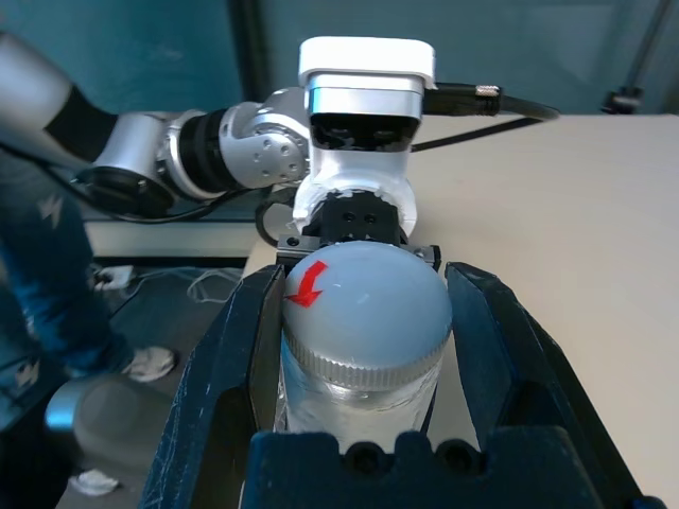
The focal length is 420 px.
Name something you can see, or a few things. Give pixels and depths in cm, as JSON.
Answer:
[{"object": "ribbed grey cap", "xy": [366, 312], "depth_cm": 11.4}]

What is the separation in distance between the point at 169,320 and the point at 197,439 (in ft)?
4.086

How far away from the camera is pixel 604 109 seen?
72.1 centimetres

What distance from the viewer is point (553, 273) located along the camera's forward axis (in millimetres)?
382

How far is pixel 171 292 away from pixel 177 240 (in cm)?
16.8

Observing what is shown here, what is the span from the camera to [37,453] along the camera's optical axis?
1.282 ft

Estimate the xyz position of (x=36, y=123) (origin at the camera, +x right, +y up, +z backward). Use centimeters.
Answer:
(-20.3, 8.8, -28.4)

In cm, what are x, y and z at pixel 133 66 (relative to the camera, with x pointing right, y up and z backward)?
(-54.7, 50.8, -113.4)

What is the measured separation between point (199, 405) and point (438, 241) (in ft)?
1.227

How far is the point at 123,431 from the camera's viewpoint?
42.0 cm

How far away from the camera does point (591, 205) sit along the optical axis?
1.531 ft

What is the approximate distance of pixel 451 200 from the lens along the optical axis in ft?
1.571

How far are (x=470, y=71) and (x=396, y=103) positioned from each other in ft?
3.581

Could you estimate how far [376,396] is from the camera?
0.114 metres

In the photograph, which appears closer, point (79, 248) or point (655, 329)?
point (655, 329)

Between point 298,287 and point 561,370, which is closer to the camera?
point 561,370

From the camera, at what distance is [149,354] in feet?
3.592

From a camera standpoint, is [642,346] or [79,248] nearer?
[642,346]
